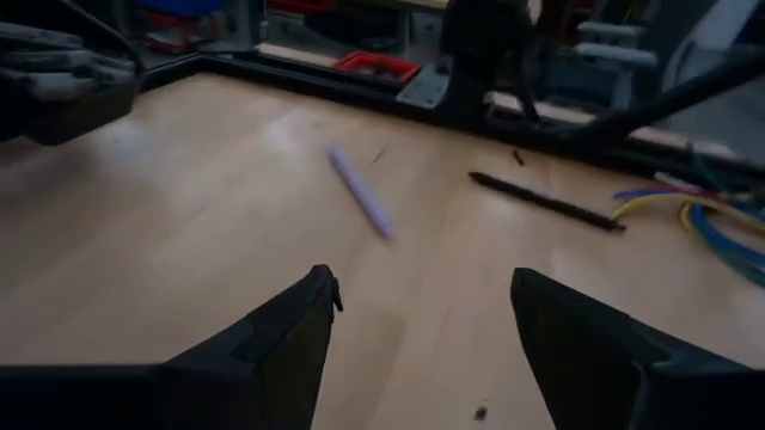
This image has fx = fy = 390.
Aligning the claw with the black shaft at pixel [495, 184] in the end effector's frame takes 9.3 cm to the right and 4.0 cm down.
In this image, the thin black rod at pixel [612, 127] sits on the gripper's right.
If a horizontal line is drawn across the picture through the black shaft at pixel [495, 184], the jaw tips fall below it.
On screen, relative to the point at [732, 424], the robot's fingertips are higher.
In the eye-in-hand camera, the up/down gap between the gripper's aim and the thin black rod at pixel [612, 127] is 0.7 cm up.
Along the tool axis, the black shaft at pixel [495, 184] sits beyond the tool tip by 25.9 cm.
